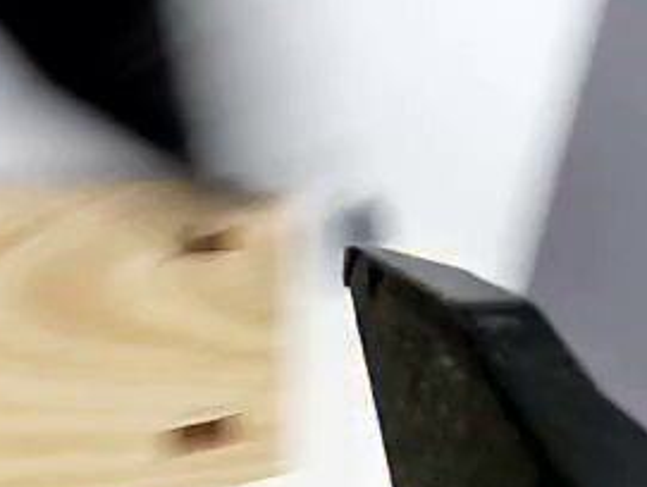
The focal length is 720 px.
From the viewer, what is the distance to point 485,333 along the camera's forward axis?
7.5cm

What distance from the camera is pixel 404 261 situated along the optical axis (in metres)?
0.096

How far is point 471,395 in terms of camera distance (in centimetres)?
7.3

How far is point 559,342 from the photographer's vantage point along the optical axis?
75mm

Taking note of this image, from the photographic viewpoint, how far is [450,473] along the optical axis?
0.076 m

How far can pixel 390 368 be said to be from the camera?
3.66 inches
